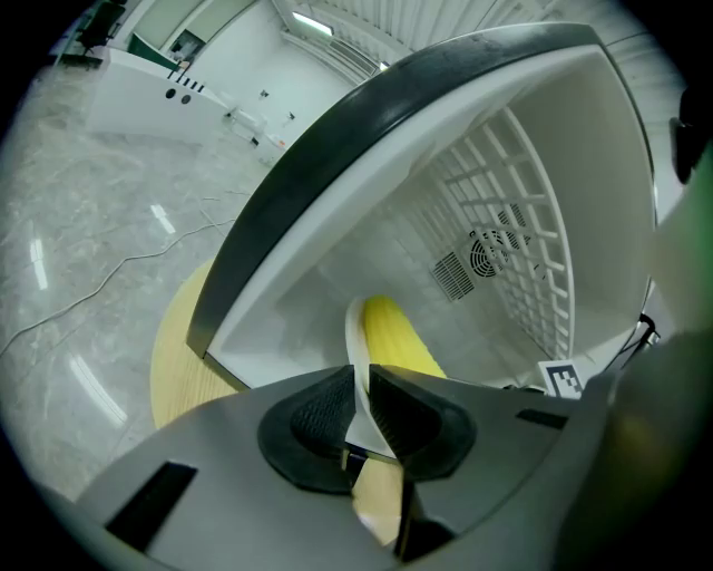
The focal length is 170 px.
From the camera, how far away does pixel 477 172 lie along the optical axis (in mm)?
127

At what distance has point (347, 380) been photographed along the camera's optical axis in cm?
9.5

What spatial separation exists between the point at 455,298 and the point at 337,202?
30.5 centimetres

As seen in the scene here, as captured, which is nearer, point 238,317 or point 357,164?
point 357,164

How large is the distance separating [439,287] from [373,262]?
0.415ft

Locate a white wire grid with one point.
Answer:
(524, 189)

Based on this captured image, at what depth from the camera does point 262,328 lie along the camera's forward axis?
0.450 feet

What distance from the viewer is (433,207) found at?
233 mm

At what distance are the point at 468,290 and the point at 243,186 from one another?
2.36 meters

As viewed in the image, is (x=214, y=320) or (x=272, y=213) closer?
(x=272, y=213)

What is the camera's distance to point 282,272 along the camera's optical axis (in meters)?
0.07

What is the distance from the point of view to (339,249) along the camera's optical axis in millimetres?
268

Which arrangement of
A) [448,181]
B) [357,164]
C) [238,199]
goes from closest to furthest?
[357,164], [448,181], [238,199]

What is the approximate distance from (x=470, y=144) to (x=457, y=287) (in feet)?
0.76

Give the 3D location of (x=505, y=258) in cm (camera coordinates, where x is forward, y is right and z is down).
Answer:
(18.7, 20.3, -3.6)

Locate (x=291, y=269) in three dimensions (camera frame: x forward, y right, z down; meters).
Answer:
(0.076, -0.031, -0.007)

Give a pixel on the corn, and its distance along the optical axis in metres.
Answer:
(393, 331), 0.145 metres

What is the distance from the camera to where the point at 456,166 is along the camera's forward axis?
151 millimetres

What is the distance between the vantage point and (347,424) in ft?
0.31
